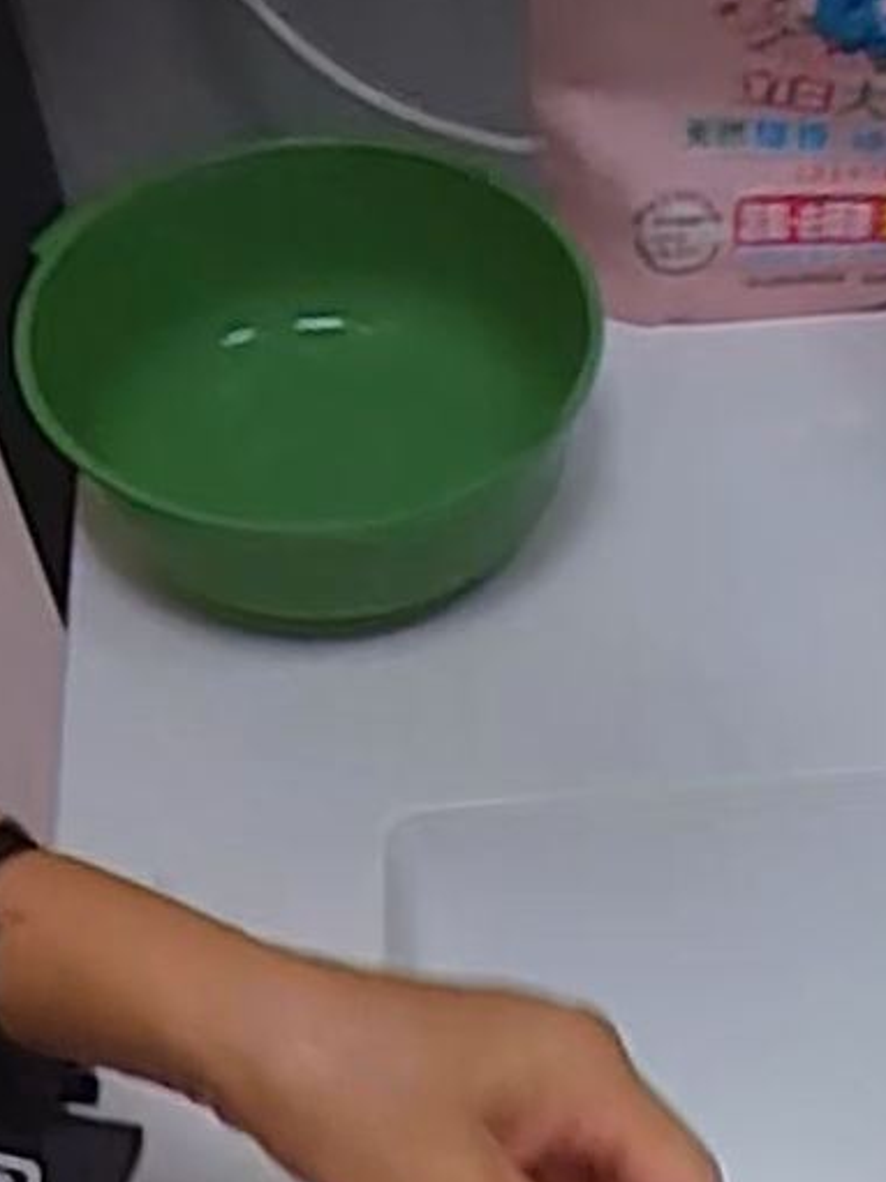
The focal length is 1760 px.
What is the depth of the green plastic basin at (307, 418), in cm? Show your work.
Edge pixels: (11, 348), (602, 348)
Physical span ≈ 22.2 cm
Span in pixels = 602 − 11 = 591 px
Depth = focal length × physical span ÷ span in pixels = 1760 × 22.2 ÷ 591 = 66.1 cm
